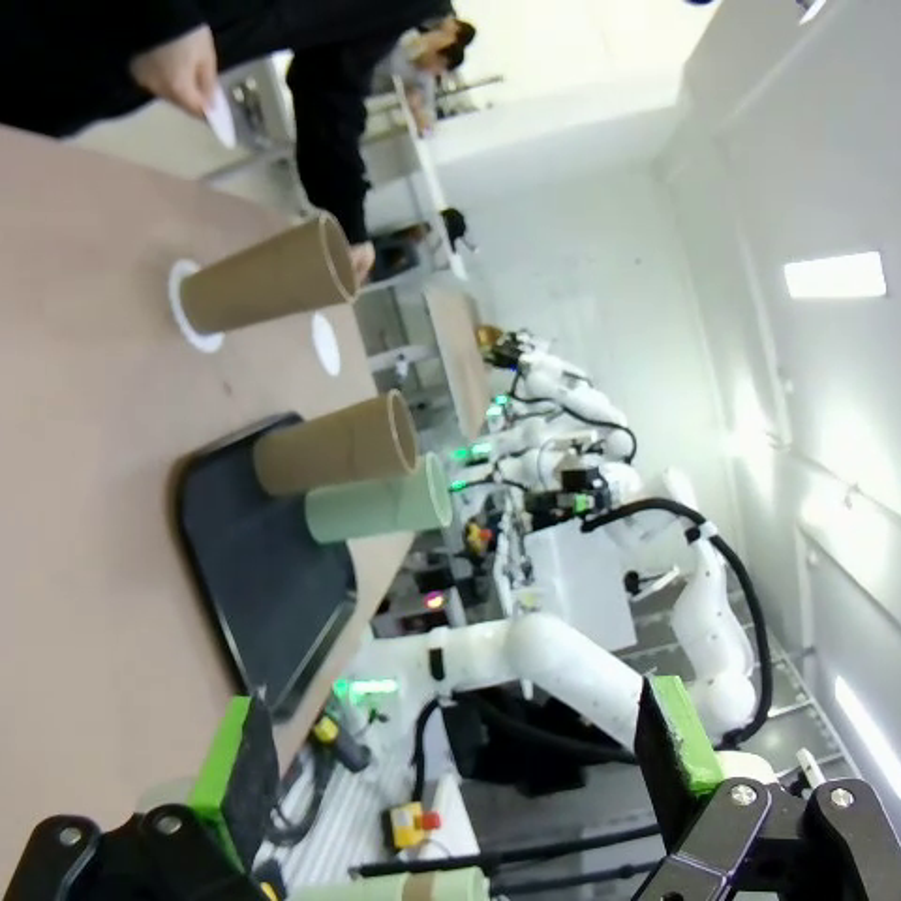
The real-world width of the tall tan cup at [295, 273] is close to 7 cm.
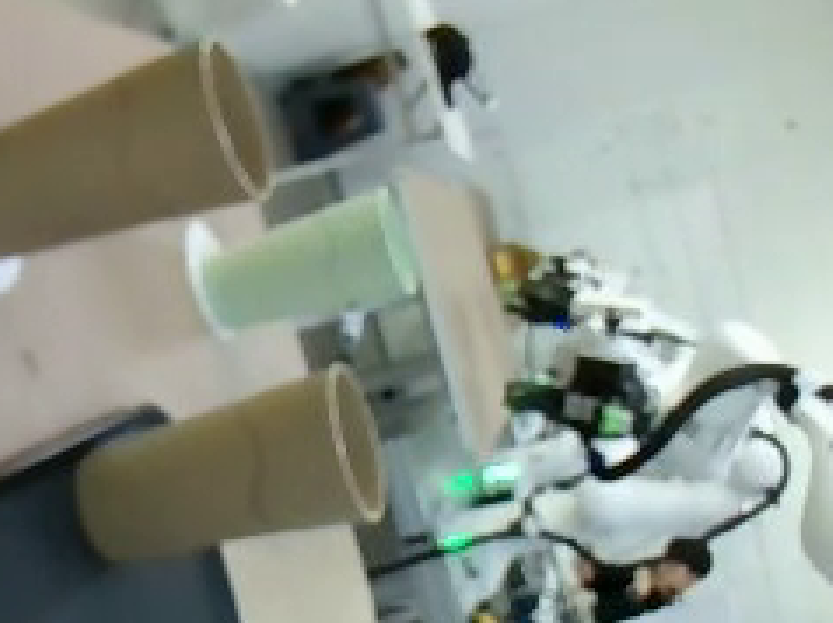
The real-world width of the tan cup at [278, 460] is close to 7 cm.
